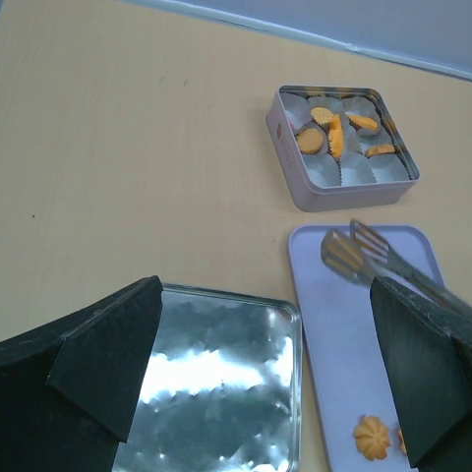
The distance separating the purple tray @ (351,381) from the fingertips is 13.0 in.
The lateral offset of the orange flower cookie @ (371,435) from the gripper fingertips is 4.0 in to the right.
